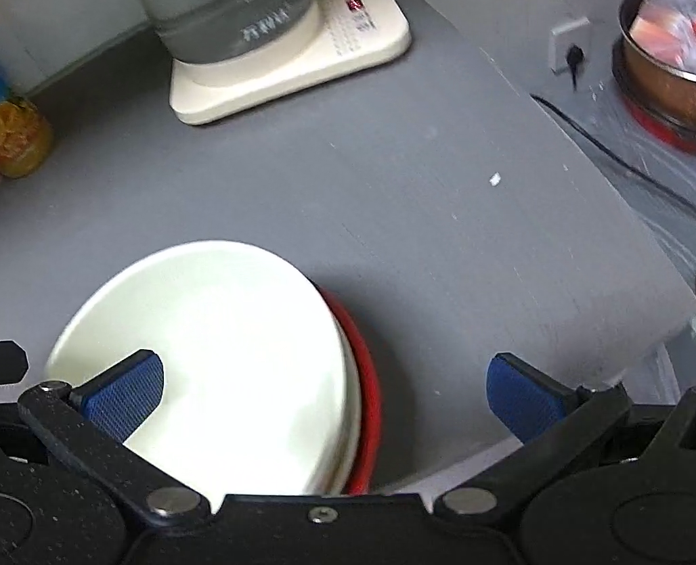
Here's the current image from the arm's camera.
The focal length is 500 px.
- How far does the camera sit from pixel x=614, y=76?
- around 23.4 inches
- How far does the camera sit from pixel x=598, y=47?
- around 29.0 inches
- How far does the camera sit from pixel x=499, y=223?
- around 12.3 inches
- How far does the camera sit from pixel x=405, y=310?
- around 11.9 inches
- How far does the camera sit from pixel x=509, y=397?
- around 4.7 inches
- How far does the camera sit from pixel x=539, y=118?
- around 13.5 inches
